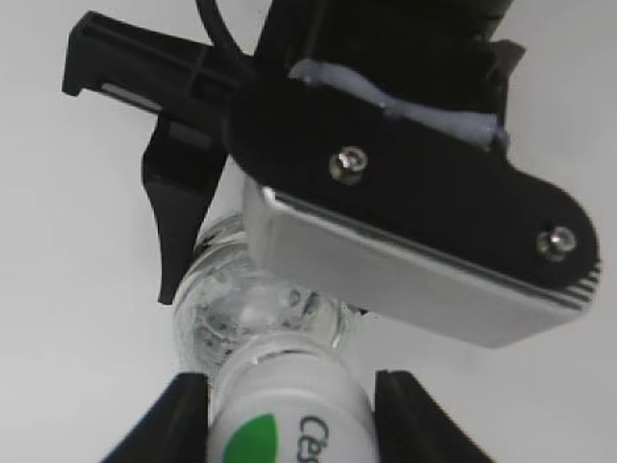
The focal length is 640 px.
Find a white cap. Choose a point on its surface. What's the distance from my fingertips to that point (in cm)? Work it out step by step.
Where the fingertips would meet: pixel (294, 422), depth ≈ 12.1 cm
White cap: pixel (292, 455), depth ≈ 10.8 cm
Forward = object depth - fingertip depth = 10.8 - 12.1 = -1.3 cm
Right of the fingertips ≈ 0.0 cm
Down from the fingertips ≈ 0.3 cm
Distance = √(forward² + right² + down²) = √((-1.3)² + 0.0² + 0.3²) = 1.3 cm
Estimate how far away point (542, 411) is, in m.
0.323
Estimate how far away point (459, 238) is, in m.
0.121
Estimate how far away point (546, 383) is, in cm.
32.1
